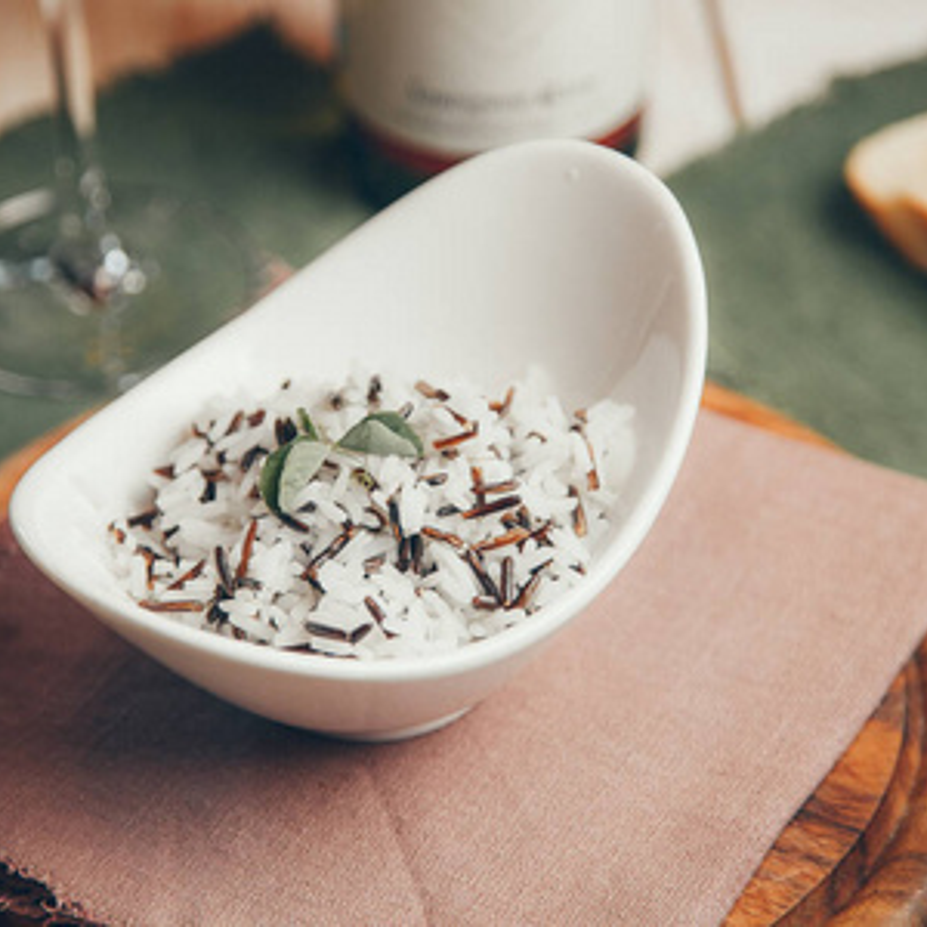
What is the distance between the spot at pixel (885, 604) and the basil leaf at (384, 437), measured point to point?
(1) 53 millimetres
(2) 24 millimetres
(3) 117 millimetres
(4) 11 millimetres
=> (3)
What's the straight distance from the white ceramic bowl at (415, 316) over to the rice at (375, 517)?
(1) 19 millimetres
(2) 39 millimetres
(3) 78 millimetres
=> (3)
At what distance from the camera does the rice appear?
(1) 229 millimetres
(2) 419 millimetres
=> (2)
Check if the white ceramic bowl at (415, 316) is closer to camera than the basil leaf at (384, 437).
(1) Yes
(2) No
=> (2)
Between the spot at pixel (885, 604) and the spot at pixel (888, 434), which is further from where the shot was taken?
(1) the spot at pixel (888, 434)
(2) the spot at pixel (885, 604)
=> (1)
